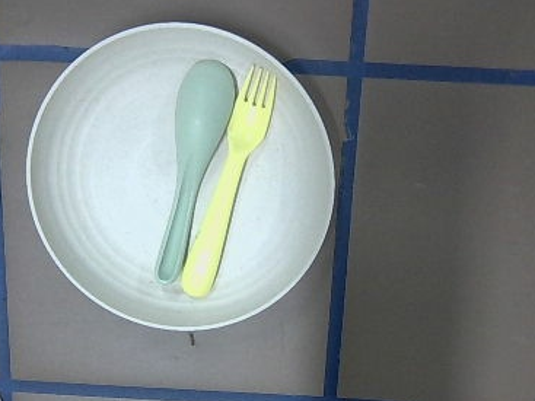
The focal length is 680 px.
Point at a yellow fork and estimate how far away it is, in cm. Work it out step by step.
Position in the image: (251, 117)
Endpoints: (192, 294), (266, 70)
Size in the image = sqrt((266 - 192)^2 + (294 - 70)^2) = 236 px
Real size ≈ 15.5 cm
Depth = focal length * real size / size in the image = 680 * 15.5 / 236 = 44.7 cm
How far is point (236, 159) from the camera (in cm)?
44.0
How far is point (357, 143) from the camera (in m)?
0.447
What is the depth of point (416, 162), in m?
0.448
